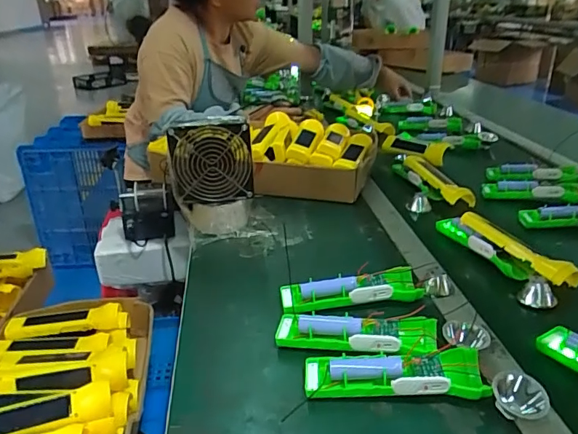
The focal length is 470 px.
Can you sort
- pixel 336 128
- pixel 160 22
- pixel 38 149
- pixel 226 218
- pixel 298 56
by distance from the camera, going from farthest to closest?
1. pixel 38 149
2. pixel 298 56
3. pixel 160 22
4. pixel 336 128
5. pixel 226 218

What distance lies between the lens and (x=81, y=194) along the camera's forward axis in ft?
6.210

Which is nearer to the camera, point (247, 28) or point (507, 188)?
point (507, 188)

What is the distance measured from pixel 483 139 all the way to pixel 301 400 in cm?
88.0

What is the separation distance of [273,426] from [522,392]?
0.714 ft

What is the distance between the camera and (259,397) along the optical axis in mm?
443

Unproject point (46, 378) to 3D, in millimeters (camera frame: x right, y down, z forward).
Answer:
(-314, 208, 611)

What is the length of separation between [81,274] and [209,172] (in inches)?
60.94

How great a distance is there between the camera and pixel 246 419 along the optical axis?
0.418 meters

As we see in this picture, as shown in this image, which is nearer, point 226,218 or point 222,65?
point 226,218

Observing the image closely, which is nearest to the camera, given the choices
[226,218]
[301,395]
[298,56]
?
[301,395]

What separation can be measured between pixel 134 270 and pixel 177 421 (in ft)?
2.273

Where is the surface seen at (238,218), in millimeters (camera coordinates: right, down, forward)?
(-78, 2, 731)

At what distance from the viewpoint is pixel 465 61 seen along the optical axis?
2092 mm

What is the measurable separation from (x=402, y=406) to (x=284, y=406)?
10.6 centimetres

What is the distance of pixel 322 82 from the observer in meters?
1.498

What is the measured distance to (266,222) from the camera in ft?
2.553

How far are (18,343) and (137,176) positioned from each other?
2.280ft

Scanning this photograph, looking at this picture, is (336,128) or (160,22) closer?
(336,128)

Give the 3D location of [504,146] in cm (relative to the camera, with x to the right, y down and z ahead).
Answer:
(50.9, -16.7, 111.4)

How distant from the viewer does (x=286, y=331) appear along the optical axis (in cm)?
50.5

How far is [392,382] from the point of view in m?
0.418

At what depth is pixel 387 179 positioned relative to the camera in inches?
40.63
